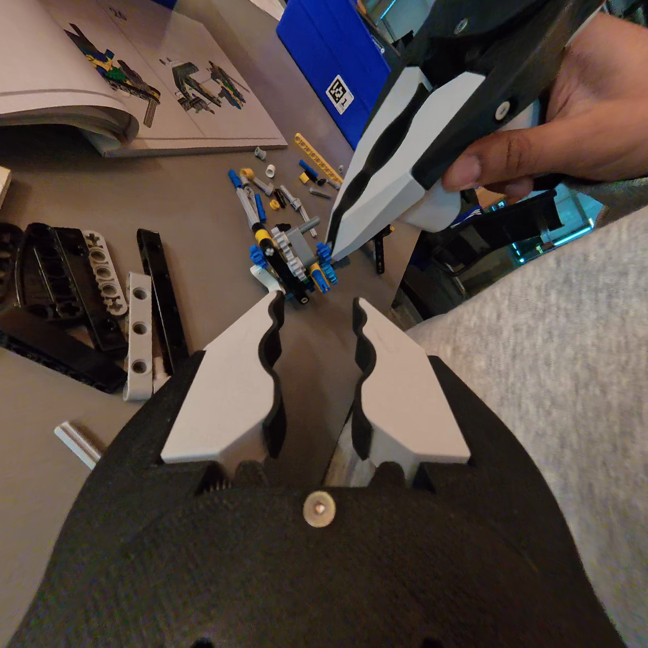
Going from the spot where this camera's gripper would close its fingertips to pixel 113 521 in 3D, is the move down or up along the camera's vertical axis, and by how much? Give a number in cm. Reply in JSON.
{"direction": "down", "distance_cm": 5.2}

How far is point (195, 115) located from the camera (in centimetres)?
19.5

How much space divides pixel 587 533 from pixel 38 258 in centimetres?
21.8

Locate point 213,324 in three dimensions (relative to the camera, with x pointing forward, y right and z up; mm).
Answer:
(143, -58, 0)

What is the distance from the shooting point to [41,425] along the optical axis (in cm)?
8.5

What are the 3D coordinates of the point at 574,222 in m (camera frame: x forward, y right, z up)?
(4.636, 4.274, 1.735)

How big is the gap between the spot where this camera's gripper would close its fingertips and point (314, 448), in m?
0.086

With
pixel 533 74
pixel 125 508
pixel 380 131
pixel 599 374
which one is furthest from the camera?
pixel 380 131

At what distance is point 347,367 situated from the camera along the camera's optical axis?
0.685ft

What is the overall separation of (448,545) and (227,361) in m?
0.073

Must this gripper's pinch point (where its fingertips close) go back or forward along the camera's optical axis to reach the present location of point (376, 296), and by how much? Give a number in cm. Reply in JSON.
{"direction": "forward", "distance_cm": 14.6}

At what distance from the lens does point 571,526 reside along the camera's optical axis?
101 millimetres

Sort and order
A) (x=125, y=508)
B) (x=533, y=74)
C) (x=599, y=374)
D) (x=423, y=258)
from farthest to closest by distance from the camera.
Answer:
(x=423, y=258)
(x=599, y=374)
(x=533, y=74)
(x=125, y=508)

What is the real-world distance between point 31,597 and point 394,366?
0.384 ft

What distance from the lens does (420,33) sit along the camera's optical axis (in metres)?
0.144

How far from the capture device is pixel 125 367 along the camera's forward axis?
10.5 cm

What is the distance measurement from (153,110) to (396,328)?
0.648ft

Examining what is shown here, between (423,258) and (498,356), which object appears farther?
(423,258)

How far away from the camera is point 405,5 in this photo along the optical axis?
4.950m

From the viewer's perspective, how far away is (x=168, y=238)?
0.471 feet

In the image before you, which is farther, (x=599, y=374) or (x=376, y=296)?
(x=376, y=296)

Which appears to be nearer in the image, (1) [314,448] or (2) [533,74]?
(2) [533,74]

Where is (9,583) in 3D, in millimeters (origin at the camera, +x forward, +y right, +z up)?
(70, -81, -67)

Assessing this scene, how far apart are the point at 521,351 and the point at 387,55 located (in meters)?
0.502

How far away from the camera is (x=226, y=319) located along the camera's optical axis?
150mm

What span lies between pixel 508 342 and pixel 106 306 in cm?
19.9

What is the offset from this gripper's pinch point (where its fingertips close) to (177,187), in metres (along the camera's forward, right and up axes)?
(0.008, -0.087, 0.066)
